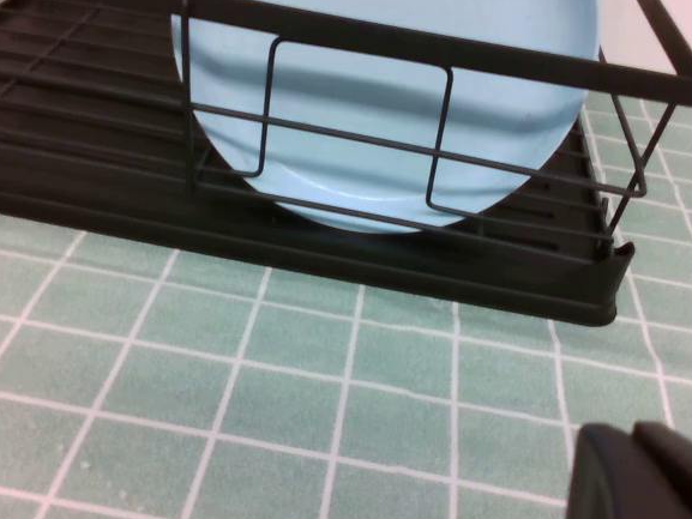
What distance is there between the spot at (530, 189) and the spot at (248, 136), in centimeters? About 17.6 cm.
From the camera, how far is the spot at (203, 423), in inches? About 11.9 in from the camera.
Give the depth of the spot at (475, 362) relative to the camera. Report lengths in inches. 13.8 in, roughly.
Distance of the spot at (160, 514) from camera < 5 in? No
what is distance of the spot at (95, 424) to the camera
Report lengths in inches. Roughly 11.6 in.
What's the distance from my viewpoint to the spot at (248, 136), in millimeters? It's roughly 381 mm from the lens.
